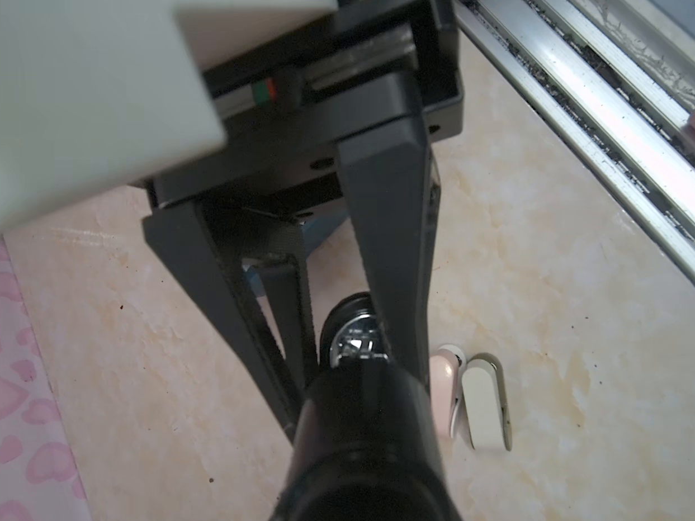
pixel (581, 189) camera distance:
27.1 cm.
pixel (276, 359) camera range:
11.1 cm.
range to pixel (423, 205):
8.5 cm.
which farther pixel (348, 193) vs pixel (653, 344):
Pixel (653, 344).
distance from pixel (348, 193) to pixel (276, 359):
5.2 cm.
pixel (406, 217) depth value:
8.7 cm.
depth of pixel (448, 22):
8.4 cm.
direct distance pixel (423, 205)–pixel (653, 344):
25.6 cm.
